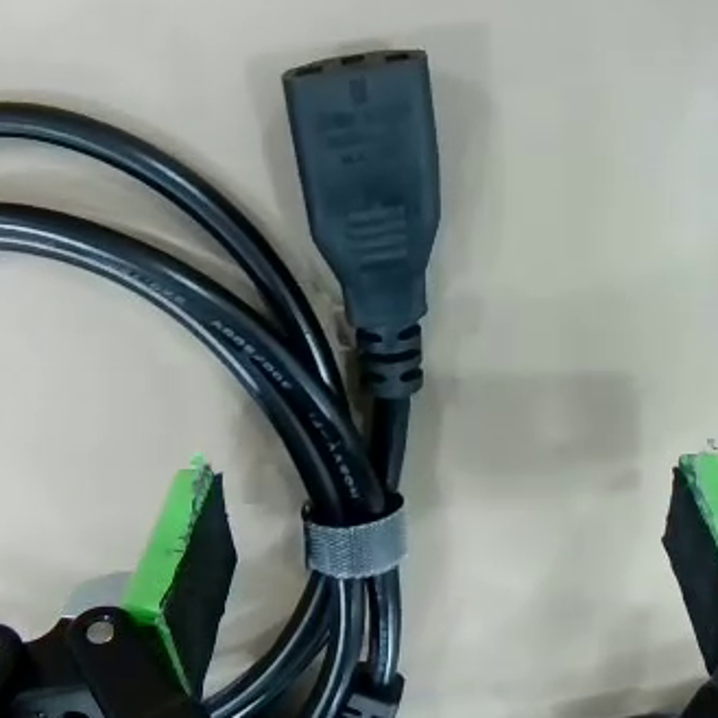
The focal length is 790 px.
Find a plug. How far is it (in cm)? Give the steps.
Pixel: (361, 123)
Edges: (312, 233), (438, 219)
Size in pixels = √((438 - 312)² + (233 - 219)²) = 127 px
True size ≈ 2.0 cm
Depth = focal length · true size / size in pixels = 790 · 2.0 / 127 = 12.4 cm
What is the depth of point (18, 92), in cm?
12.9
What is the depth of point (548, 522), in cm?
16.3
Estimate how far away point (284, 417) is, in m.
0.139
